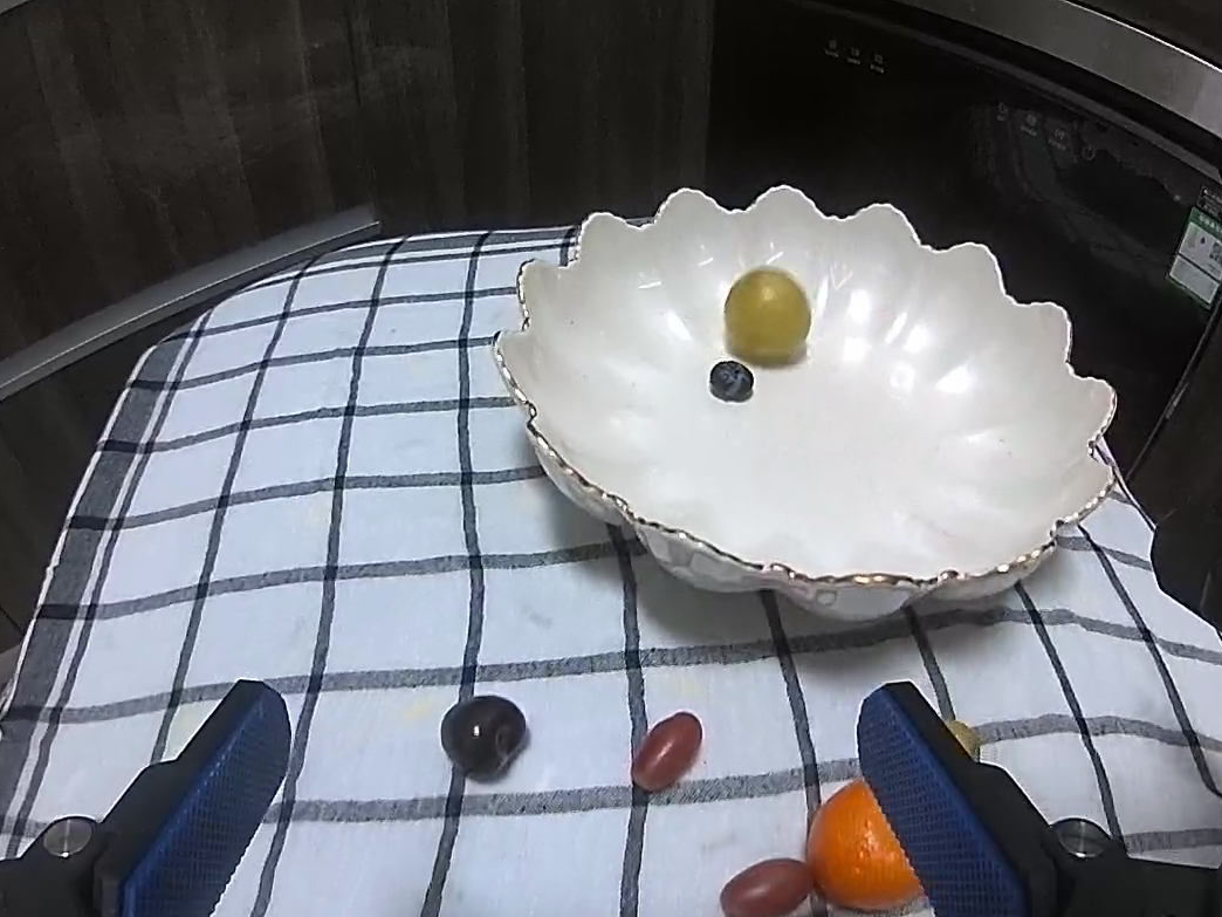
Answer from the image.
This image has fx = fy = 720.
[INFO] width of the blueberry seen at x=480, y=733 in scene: 3 cm
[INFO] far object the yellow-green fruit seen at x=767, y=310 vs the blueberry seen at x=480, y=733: the yellow-green fruit
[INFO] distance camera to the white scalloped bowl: 33 cm
